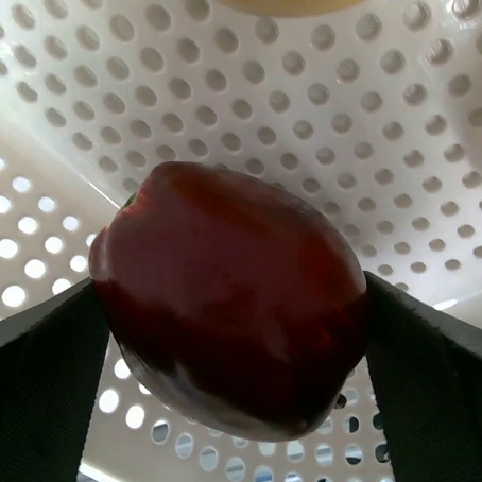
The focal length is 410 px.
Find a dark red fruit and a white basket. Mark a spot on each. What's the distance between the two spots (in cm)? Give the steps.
Dark red fruit: pixel (234, 296), depth ≈ 10.4 cm
White basket: pixel (386, 110), depth ≈ 12.6 cm
Difference in the image plane ≈ 7.1 cm
Depth difference = 12.6 - 10.4 = 2.2 cm
Distance = sqrt(difference in the image plane^2 + depth difference^2) = sqrt(7.1^2 + 2.2^2) = 7.4 cm
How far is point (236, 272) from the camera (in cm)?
10.5
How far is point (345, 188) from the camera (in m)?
0.145
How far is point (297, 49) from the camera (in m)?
0.120
